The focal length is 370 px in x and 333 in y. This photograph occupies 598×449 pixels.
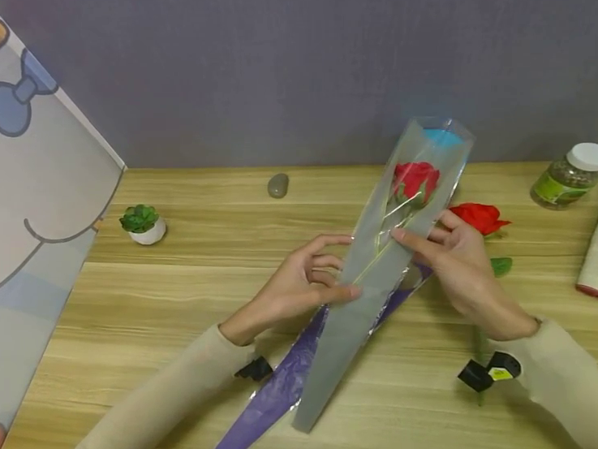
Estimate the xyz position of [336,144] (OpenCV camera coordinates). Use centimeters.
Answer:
(6.5, -15.7, 64.6)

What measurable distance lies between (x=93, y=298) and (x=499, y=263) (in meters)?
0.633

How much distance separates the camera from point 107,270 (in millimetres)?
605

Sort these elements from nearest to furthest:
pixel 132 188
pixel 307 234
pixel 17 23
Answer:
pixel 17 23, pixel 307 234, pixel 132 188

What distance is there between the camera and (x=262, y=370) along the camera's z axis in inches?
18.43

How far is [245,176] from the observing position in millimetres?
711

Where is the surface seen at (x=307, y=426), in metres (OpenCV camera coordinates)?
(0.008, 0.270, 0.467)

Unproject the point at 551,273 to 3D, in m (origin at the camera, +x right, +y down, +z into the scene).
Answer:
(0.352, 0.074, 0.561)

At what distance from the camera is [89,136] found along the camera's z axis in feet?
2.059

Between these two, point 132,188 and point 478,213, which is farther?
point 132,188

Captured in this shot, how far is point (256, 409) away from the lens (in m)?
0.481

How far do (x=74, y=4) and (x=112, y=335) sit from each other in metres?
0.502

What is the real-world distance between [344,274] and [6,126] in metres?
0.488

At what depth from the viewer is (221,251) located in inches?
24.33

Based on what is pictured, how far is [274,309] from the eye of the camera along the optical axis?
0.417 metres

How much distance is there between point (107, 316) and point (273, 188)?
367mm

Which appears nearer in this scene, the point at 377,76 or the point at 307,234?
the point at 377,76

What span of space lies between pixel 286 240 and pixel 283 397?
25.6cm

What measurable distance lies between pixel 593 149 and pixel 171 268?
2.162 feet

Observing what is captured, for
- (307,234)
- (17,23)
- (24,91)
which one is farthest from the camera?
(307,234)

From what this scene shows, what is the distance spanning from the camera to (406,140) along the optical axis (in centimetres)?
47.5

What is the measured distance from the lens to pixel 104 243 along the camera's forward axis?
64.0 centimetres

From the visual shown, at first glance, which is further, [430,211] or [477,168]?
[477,168]
